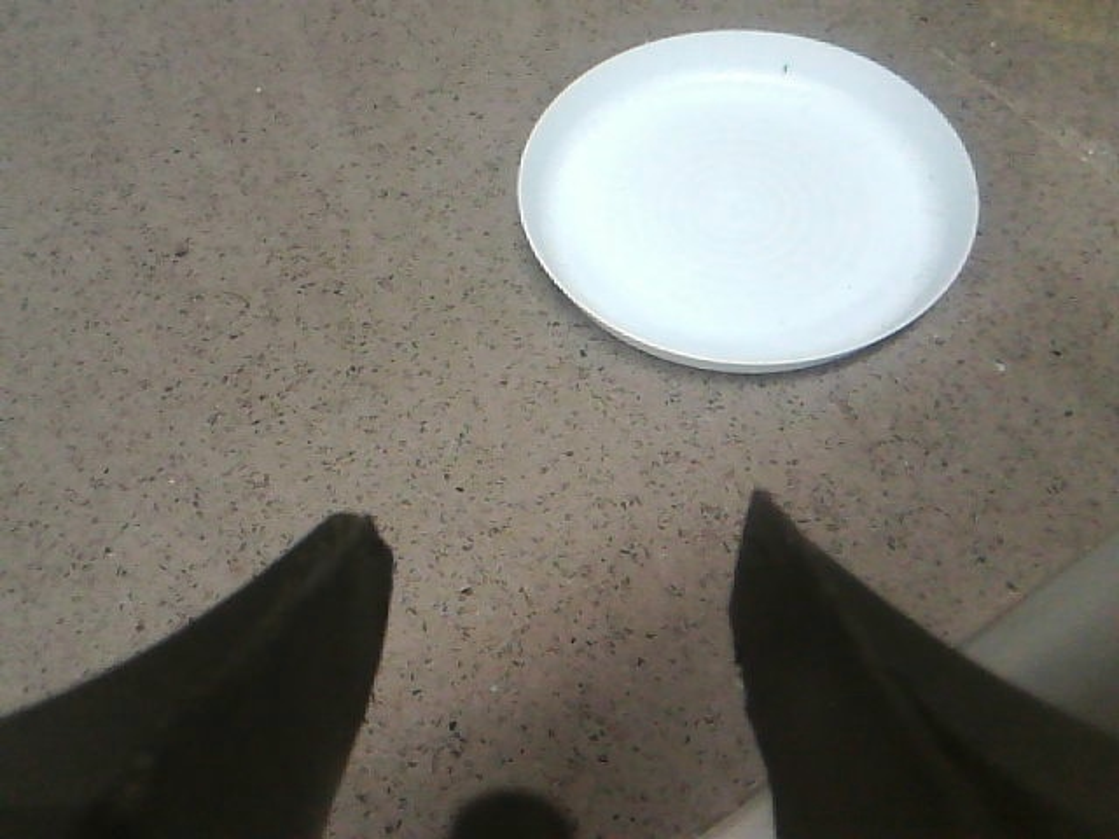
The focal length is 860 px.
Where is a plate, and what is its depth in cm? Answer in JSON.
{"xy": [752, 201], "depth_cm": 36.5}
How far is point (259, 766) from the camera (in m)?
0.08
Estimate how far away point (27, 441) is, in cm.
32.7
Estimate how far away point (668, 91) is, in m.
0.40
